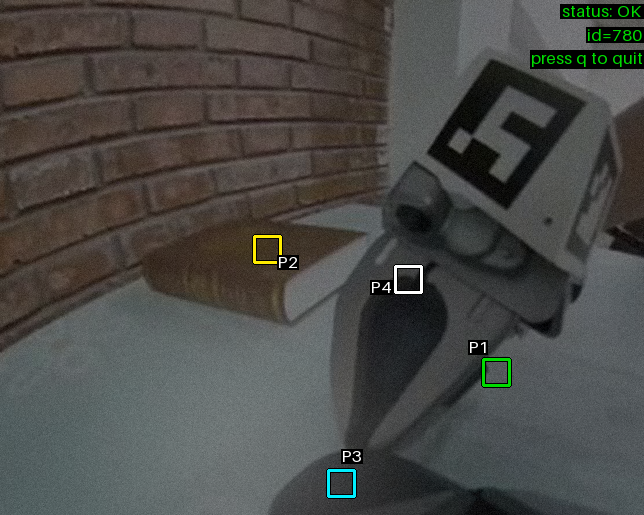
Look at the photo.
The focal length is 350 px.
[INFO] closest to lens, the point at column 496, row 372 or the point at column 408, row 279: the point at column 408, row 279
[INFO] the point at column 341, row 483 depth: 12.2 centimetres
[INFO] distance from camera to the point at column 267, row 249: 40.3 centimetres
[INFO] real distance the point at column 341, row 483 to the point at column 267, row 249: 30.3 centimetres
